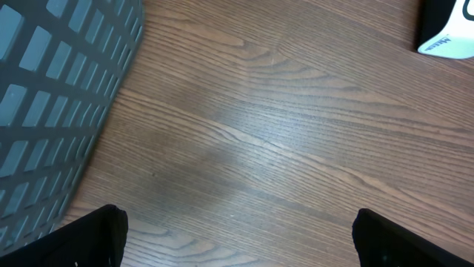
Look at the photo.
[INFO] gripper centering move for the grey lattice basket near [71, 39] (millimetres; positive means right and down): (-117, -58)
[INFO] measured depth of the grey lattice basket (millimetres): 169
